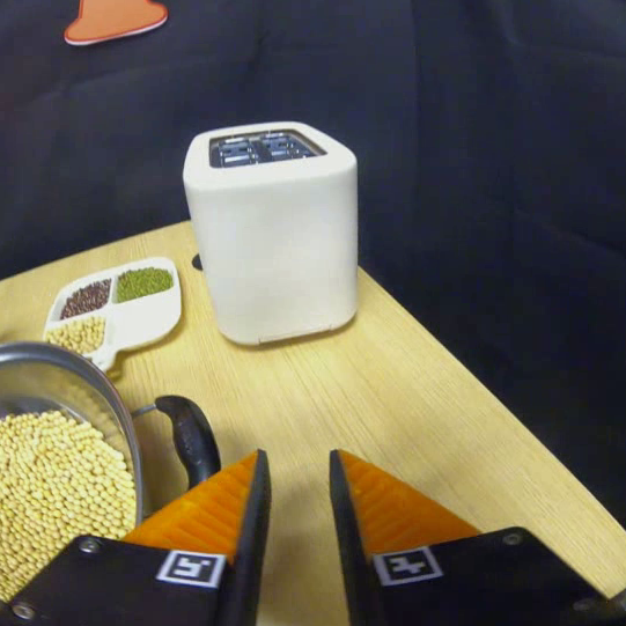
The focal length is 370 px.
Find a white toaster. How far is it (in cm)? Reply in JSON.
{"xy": [269, 172], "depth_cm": 22.2}
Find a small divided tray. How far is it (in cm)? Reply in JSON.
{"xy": [145, 317], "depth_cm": 33.0}
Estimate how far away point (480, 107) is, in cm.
48.1
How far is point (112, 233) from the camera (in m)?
0.59
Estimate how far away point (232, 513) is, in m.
0.10
